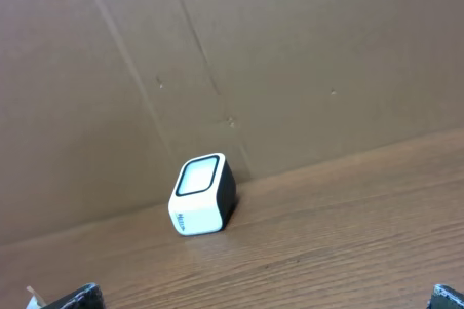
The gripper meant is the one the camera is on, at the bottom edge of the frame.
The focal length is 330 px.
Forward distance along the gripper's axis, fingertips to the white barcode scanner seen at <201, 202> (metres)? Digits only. 0.381
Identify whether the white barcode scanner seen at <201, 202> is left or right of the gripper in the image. left
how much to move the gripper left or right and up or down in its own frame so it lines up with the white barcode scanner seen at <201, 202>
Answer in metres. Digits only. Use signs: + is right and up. (-0.098, -0.173)
